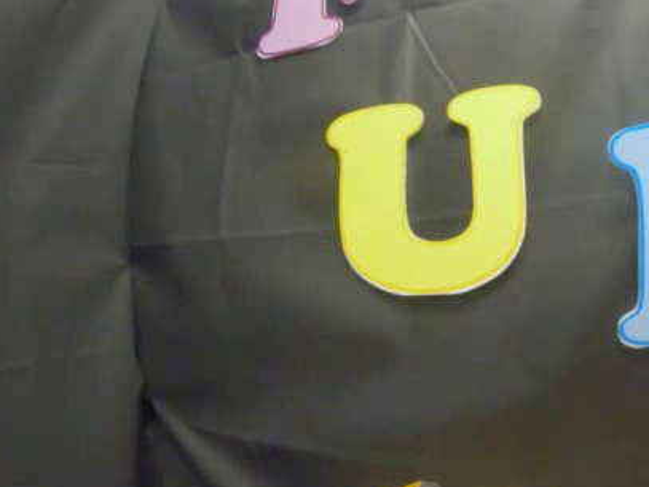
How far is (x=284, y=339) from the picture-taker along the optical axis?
2.372ft

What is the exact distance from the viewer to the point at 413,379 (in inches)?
24.05

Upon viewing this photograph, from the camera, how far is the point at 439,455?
598mm

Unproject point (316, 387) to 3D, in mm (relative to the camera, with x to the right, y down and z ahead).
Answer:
(-22, 221, 693)

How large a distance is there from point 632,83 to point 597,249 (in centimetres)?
22.6

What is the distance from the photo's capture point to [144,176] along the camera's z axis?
943mm

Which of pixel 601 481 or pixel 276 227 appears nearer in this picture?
pixel 601 481

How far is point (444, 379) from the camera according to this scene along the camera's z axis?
59.0cm

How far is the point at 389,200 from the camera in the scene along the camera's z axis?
2.078ft

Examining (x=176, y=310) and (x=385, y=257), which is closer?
(x=385, y=257)

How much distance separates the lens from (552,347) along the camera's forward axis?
522 mm

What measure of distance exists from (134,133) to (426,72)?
2.055ft

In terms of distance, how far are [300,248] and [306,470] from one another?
370 mm

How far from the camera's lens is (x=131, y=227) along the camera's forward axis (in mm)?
959

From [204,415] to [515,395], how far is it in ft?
1.80

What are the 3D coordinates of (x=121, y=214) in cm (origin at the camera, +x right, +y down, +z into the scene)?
(-39.6, -5.8, 92.3)

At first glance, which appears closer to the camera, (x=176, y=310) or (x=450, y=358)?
(x=450, y=358)
